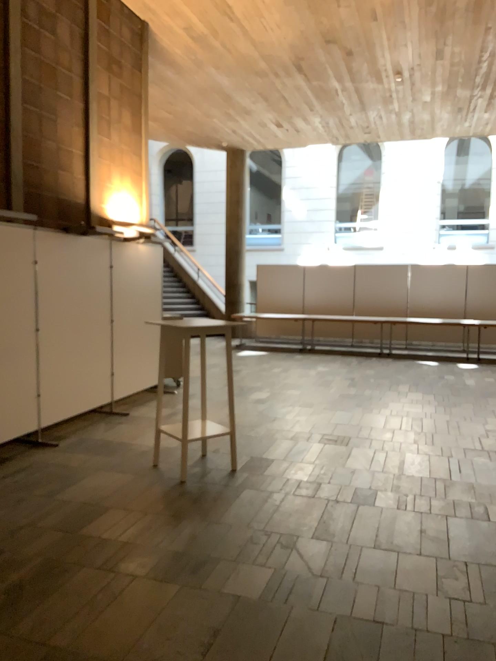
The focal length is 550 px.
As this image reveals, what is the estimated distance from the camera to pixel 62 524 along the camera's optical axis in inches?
132

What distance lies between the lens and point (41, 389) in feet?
16.4

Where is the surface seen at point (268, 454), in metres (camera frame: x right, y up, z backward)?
(0.18, -1.10, -4.64)

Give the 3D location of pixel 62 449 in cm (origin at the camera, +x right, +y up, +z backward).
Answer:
(-157, -107, -472)

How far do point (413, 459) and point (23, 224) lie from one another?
152 inches

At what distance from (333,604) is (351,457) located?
6.82ft

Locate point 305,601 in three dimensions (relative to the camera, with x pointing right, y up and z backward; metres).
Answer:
(0.27, -1.30, -2.59)

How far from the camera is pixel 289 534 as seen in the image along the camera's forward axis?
326 centimetres

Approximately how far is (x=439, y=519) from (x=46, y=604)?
7.69 ft

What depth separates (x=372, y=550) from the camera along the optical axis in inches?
122

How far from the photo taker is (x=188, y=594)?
2648 millimetres

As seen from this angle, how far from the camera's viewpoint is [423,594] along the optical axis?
267cm

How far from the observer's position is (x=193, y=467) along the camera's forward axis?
438cm

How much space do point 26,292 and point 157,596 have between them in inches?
121

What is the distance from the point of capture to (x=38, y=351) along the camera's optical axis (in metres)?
4.94

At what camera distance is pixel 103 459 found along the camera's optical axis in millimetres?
4488

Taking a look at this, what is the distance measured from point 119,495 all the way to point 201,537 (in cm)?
84
